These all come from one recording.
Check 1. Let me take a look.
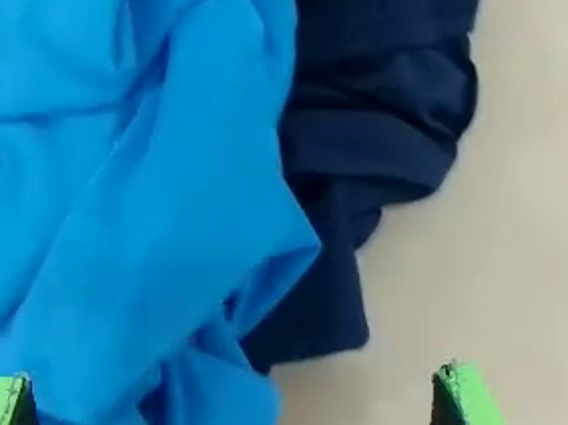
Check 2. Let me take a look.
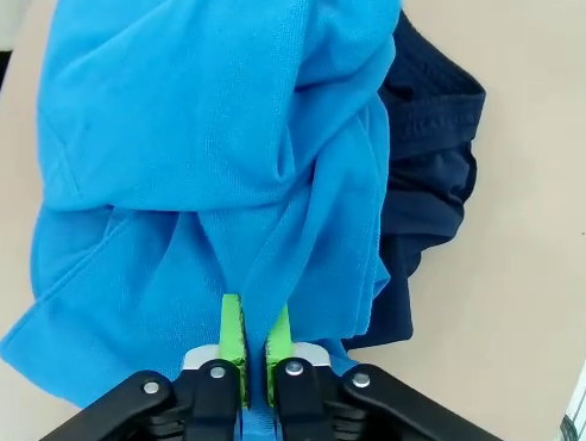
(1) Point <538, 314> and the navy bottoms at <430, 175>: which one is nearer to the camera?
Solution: The navy bottoms at <430, 175> are nearer.
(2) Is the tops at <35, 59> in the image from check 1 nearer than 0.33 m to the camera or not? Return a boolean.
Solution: True
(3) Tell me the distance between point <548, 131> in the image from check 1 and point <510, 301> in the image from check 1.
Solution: Around 0.09 m, point to point.
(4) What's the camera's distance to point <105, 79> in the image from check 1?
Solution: Somewhere near 0.18 m.
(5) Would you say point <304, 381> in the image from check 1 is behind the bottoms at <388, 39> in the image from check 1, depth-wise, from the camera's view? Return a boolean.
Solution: True
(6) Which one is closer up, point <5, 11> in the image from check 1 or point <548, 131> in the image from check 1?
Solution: It's point <5, 11> in the image from check 1.
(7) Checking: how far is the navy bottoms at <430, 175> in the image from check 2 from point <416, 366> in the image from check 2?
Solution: Just about 0.16 m.
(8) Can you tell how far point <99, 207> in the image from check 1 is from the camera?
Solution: It's 0.18 m away.
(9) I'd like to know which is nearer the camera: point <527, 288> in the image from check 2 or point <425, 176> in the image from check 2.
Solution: Point <425, 176> in the image from check 2, I think.
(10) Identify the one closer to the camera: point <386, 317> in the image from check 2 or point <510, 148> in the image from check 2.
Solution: It looks like point <386, 317> in the image from check 2 is nearer.
